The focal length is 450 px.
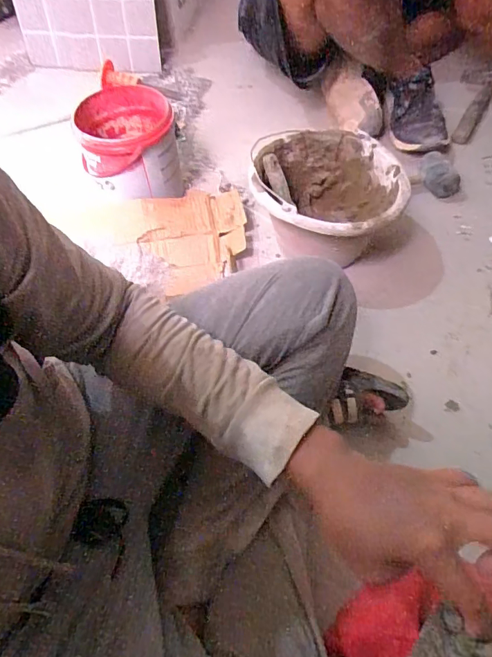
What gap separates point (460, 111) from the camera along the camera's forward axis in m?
1.085

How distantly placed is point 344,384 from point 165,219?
465 mm

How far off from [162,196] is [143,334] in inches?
21.56

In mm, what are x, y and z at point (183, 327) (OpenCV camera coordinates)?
(-58, -1, 420)

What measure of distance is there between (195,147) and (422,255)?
1.837 feet

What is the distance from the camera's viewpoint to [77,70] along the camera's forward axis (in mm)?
1195

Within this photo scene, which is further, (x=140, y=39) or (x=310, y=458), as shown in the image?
(x=140, y=39)

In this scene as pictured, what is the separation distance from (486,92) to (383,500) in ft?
3.925

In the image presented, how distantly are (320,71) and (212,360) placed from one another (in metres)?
0.887

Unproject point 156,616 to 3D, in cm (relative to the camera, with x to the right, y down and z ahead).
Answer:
(-8.6, 27.7, 43.0)

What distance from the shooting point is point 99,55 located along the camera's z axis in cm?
117.2

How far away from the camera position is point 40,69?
121.6 centimetres

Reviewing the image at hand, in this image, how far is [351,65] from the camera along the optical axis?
976 mm

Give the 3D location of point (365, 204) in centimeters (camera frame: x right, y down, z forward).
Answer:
(22.1, -23.0, 83.6)

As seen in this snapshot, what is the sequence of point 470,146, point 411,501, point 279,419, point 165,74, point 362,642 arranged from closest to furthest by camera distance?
point 411,501, point 279,419, point 362,642, point 470,146, point 165,74

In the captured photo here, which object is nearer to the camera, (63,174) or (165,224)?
(165,224)

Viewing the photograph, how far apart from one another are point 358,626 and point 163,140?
77.1 cm

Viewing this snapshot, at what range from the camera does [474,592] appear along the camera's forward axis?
299mm

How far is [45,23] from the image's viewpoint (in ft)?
3.694

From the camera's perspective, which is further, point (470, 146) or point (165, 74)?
point (165, 74)

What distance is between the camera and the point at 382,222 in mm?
681

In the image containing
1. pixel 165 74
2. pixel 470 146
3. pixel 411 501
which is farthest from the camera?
pixel 165 74

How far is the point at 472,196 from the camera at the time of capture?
3.088 ft
